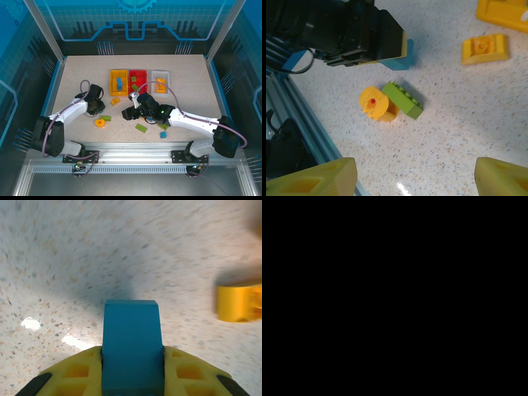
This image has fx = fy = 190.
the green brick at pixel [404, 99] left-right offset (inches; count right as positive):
-0.5
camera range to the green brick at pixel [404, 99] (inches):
10.5
